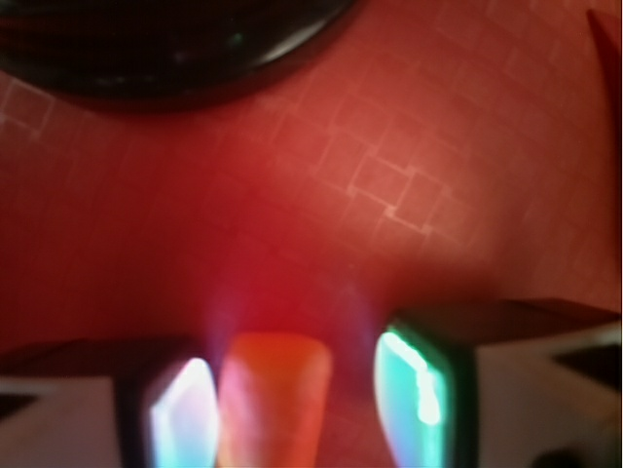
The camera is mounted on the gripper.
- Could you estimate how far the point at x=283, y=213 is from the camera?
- 6.0 cm
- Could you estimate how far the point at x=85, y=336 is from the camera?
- 6.0 cm
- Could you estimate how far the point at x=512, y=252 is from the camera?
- 6.4 cm
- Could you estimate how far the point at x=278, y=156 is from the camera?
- 5.9 cm
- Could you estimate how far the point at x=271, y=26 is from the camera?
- 4.6 cm
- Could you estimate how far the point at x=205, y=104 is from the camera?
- 5.5 cm
